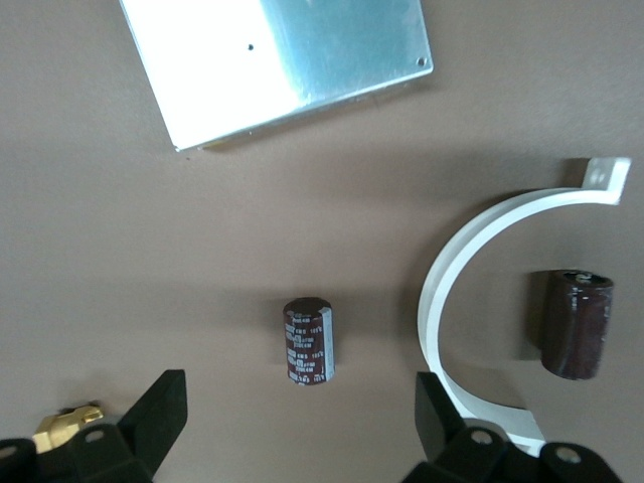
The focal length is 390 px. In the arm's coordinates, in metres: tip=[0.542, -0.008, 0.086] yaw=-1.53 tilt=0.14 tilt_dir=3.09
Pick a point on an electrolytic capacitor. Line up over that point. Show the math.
Electrolytic capacitor: at (309, 340)
Spot straight below the gripper: (308, 327)
Offset right in the image ≈ 0.000 m
Offset up in the image ≈ -0.008 m
Image right, in the arm's axes = (cos(yaw), sin(yaw)) = (cos(-1.53), sin(-1.53)) = (0.041, -0.999)
Image up, in the arm's axes = (-sin(yaw), cos(yaw)) = (0.999, 0.041)
Move = offset right × image right + offset up × image up = 0.000 × (0.041, -0.999) + (-0.008) × (0.999, 0.041) = (-0.008, 0.000) m
Goal = tip + move = (0.542, -0.008) + (-0.008, 0.000) = (0.534, -0.008) m
Distance to move = √((-0.008)² + 0.000²) = 0.008 m
Lined up already (within 0.02 m)? 0.008 < 0.02, so yes
